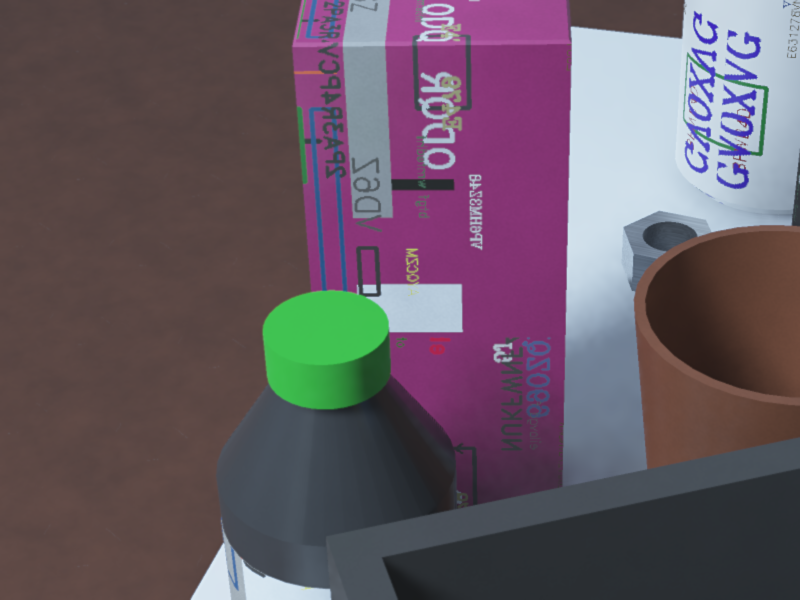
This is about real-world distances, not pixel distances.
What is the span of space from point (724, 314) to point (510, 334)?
6.6cm

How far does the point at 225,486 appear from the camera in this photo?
440mm

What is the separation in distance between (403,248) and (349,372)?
0.067 metres

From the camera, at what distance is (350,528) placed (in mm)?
424

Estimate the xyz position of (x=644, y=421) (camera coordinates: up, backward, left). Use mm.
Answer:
(-33, -485, -66)

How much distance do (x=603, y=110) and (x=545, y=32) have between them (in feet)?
1.159

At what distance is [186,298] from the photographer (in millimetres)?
1980

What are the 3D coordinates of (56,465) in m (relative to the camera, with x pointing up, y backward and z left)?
(-0.162, -1.753, 0.337)

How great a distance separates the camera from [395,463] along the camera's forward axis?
428mm

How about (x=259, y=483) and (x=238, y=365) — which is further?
(x=238, y=365)

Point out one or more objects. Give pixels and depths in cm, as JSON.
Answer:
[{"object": "box", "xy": [449, 210], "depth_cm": 46.5}]

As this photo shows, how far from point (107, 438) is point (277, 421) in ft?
4.550

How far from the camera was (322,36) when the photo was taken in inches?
17.41

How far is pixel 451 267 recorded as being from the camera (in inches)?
18.72

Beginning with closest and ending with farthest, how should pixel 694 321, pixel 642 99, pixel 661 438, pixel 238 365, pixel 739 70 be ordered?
pixel 661 438 < pixel 694 321 < pixel 739 70 < pixel 642 99 < pixel 238 365

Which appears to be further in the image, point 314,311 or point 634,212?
point 634,212

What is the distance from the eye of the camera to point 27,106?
7.728ft

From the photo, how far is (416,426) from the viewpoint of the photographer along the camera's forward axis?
0.436m
